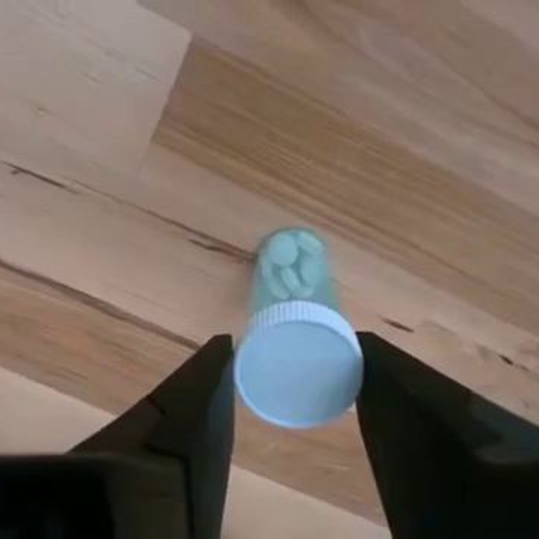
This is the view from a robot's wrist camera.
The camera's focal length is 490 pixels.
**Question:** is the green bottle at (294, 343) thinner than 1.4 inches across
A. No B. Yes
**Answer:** B. Yes

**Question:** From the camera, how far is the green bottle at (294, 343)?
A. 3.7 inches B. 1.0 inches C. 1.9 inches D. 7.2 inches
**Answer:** A. 3.7 inches

